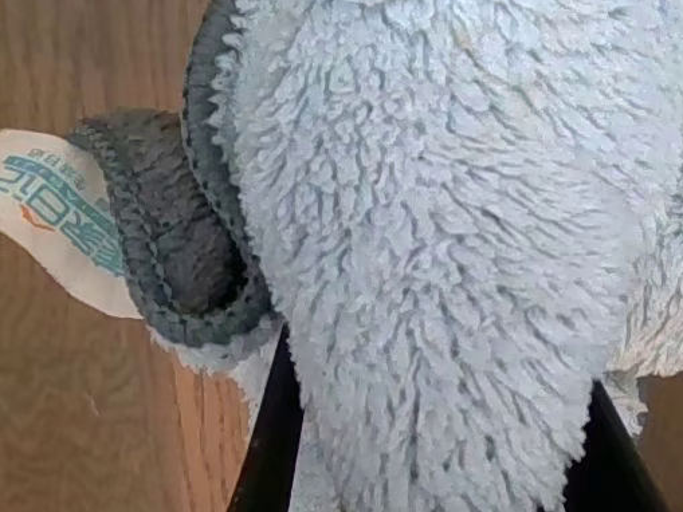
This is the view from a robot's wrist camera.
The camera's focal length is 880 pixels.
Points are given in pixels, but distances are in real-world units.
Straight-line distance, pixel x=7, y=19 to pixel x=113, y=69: 5.5 centimeters.
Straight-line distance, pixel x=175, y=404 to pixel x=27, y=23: 22.4 centimeters.
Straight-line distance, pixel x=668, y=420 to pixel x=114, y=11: 38.3 centimeters.
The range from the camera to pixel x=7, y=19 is 44.2 centimeters.
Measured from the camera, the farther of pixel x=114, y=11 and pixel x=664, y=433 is pixel x=664, y=433.
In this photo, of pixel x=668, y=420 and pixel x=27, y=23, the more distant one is pixel x=668, y=420.
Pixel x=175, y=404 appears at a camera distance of 51.7 centimeters.
